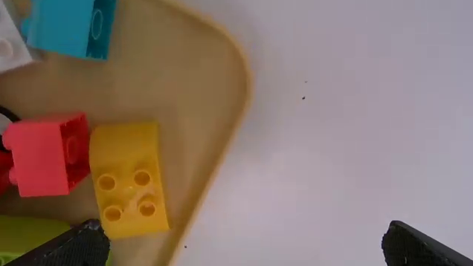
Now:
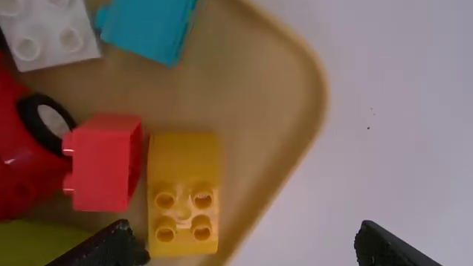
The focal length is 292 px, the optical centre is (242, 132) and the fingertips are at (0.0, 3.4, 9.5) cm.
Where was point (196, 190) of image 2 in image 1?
[136, 171]
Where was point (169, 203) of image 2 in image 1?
[111, 185]
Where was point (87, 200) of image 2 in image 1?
[31, 187]
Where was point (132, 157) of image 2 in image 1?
[71, 148]
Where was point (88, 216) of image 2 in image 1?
[49, 206]
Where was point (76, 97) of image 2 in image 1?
[22, 101]
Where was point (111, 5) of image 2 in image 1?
[33, 13]
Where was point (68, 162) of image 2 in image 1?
[10, 155]
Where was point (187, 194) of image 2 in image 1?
[128, 176]
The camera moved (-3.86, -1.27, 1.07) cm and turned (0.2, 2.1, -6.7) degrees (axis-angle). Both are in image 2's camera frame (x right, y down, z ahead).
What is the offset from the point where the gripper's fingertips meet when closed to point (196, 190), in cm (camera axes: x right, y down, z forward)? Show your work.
In image 1: (136, 171)
Lens distortion: small
With the camera's turn undone = (136, 171) rotated by (-0.2, -2.1, 6.7) degrees = (120, 159)
Shift in x = 120 − 196 = -76 px
Pixels from centre = 120 − 242 = -122 px
Depth = (focal length × move right − pixels from centre × move ahead) / shift = (292 × (-3.86) − (-122) × 1.07) / (-76) = (-1127.12 − (-130.54)) / (-76) = -996.58 / (-76) = 13.1 cm
Right of the camera = (x − centre x) × depth / focal length = (196 − 242) × 13.1 / 292 = -2.1 cm
Down from the camera = (y − centre y) × depth / focal length = (190 − 132) × 13.1 / 292 = 2.6 cm
Offset = (right, down, depth) − fingertips = (-2.1, 2.6, 13.1) − (0.0, 3.4, 9.5) = (-2.1, -0.8, 3.6) cm
Between the fingers? no
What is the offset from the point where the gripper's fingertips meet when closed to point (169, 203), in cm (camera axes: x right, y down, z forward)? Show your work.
In image 1: (111, 185)
Lens distortion: small
With the camera's turn undone = (111, 185) rotated by (-0.2, -2.1, 6.7) degrees = (92, 170)
Shift in x = 92 − 169 = -77 px
Pixels from centre = 92 − 242 = -150 px
Depth = (focal length × move right − pixels from centre × move ahead) / shift = (292 × (-3.86) − (-150) × 1.07) / (-77) = (-1127.12 − (-160.5)) / (-77) = -966.62 / (-77) = 12.6 cm
Right of the camera = (x − centre x) × depth / focal length = (169 − 242) × 12.6 / 292 = -3.1 cm
Down from the camera = (y − centre y) × depth / focal length = (203 − 132) × 12.6 / 292 = 3.1 cm
Offset = (right, down, depth) − fingertips = (-3.1, 3.1, 12.6) − (0.0, 3.4, 9.5) = (-3.1, -0.3, 3.1) cm
Between the fingers? no
